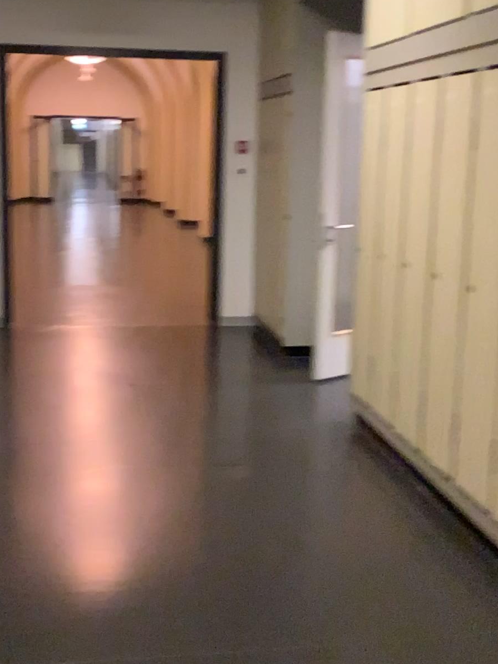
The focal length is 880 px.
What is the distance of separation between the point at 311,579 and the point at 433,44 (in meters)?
2.11

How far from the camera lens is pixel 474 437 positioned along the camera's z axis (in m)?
3.33

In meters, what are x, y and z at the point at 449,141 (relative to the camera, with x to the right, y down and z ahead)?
(0.79, -0.76, 3.50)

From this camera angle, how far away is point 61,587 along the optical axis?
9.68ft

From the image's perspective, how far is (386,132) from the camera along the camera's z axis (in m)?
3.94

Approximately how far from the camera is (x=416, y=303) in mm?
3773

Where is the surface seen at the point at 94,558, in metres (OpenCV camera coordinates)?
(-0.55, 0.80, 3.17)

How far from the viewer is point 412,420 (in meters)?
3.85

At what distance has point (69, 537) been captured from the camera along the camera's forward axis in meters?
3.33

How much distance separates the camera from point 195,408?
5.01m

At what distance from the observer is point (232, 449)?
4362mm

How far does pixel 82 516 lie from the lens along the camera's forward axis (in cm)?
351

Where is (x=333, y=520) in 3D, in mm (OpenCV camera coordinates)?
(330, 746, 3588)
